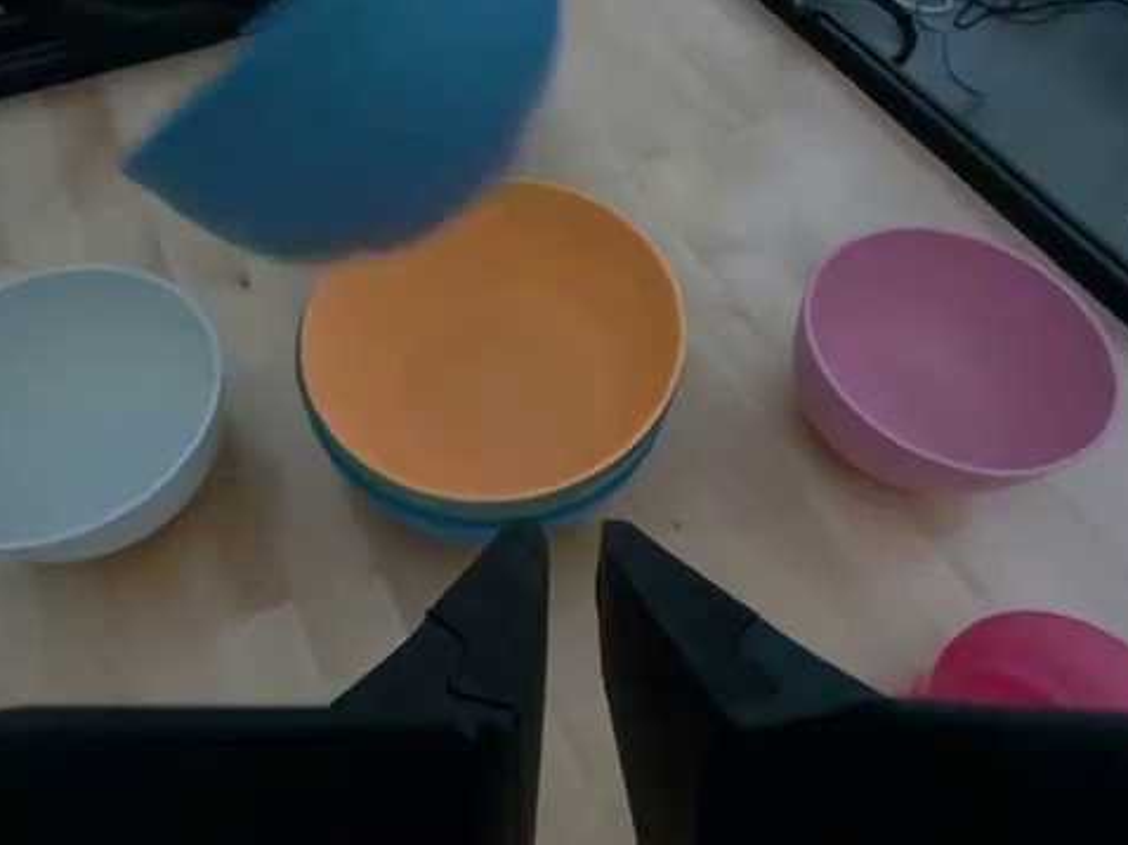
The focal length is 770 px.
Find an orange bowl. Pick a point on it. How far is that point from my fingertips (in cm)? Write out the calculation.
Where the fingertips would meet: at (560, 555), depth ≈ 10.9 cm
Orange bowl: at (496, 350), depth ≈ 38.0 cm
Ahead = object depth - fingertip depth = 38.0 - 10.9 = 27.1 cm
Right of the fingertips ≈ -0.5 cm
Down from the fingertips ≈ -5.6 cm
Total distance = sqrt(ahead^2 + right^2 + down^2) = sqrt(27.1^2 + (-0.5)^2 + (-5.6)^2) = 27.7 cm
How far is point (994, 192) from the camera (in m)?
0.521
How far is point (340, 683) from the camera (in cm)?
35.0
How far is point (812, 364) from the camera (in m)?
0.362
